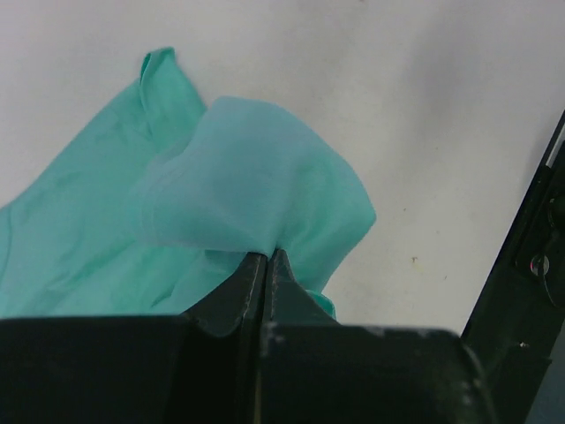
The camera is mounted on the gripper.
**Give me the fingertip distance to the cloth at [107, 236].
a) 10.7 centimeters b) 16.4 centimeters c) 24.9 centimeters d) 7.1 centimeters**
c

